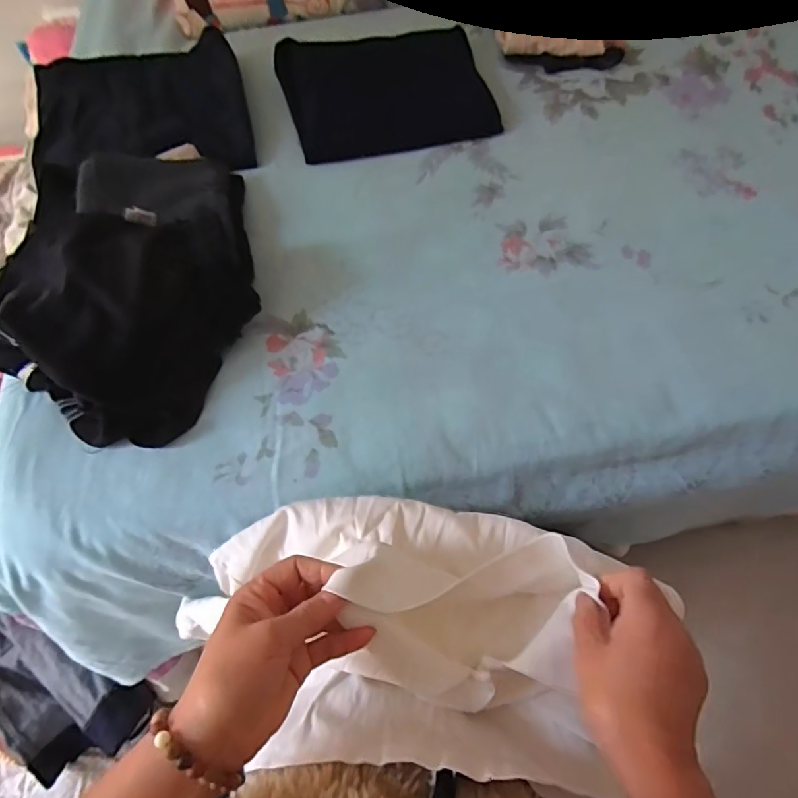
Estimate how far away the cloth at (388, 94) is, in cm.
78.4
